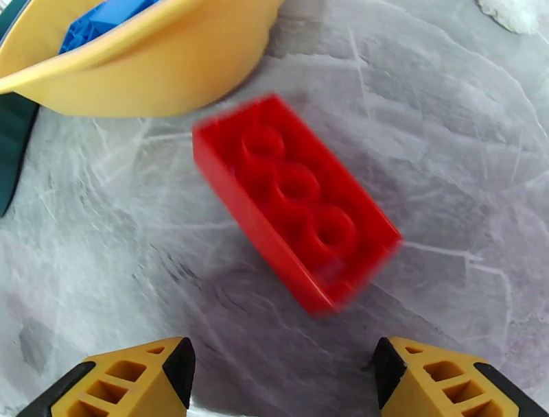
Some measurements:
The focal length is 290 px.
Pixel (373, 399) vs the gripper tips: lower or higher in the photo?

lower

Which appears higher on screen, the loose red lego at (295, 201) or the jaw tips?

the loose red lego at (295, 201)

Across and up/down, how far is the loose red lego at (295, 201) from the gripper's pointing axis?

right: 0.1 in; up: 1.9 in

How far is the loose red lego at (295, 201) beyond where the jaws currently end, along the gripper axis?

0.6 in

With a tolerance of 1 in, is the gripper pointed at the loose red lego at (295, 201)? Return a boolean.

false

